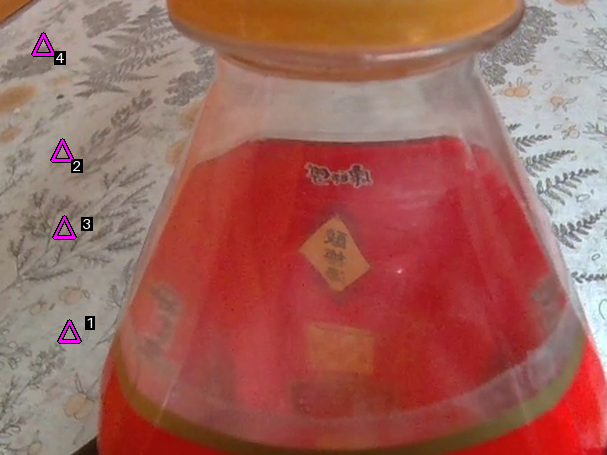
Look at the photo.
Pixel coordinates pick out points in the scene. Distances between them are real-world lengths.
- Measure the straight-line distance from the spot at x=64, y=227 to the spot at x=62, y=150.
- approx. 8.6 cm
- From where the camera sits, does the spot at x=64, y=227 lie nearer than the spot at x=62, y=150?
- yes
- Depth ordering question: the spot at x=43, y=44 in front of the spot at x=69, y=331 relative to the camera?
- no
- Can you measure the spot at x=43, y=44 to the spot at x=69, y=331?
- approx. 36.3 cm
